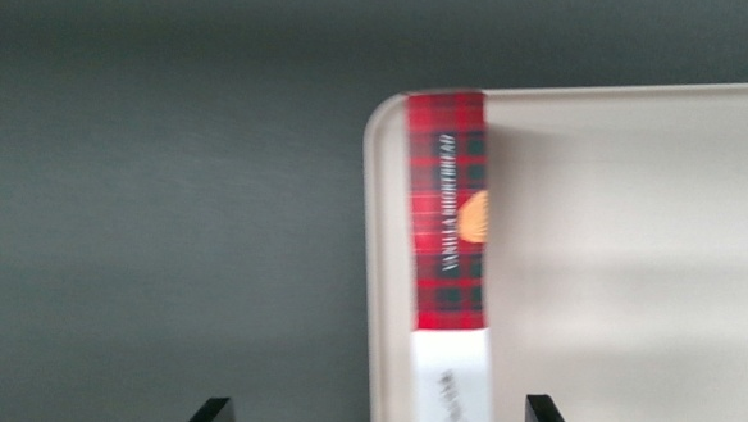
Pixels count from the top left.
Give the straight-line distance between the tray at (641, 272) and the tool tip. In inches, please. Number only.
9.9
